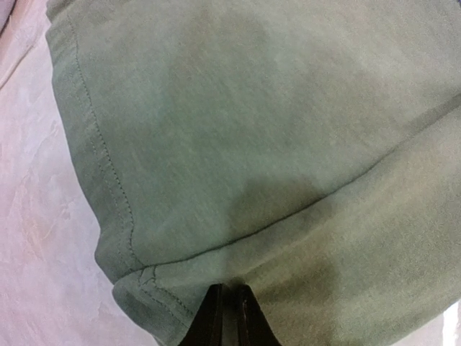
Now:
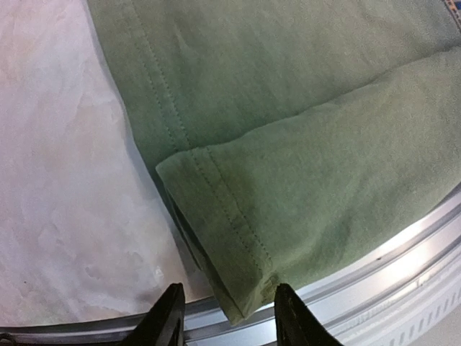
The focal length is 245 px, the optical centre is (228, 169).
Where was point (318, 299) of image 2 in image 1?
out of view
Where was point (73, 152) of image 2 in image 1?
[102, 338]
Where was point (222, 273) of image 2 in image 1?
moved
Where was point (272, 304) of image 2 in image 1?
on the gripper
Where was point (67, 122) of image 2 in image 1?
[93, 317]
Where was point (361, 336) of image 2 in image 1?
out of view
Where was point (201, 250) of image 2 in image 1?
out of view
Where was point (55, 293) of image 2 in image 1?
out of view
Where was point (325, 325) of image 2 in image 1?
out of view
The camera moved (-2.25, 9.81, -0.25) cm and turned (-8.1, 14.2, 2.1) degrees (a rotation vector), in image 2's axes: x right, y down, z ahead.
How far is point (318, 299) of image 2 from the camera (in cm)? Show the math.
Match in image 1: out of view, so can't triangulate
Depth ≈ 12.1 cm
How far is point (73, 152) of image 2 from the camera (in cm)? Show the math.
Match in image 1: (102, 338)
Lens distortion: too large to triangulate
Depth ≈ 10.4 cm
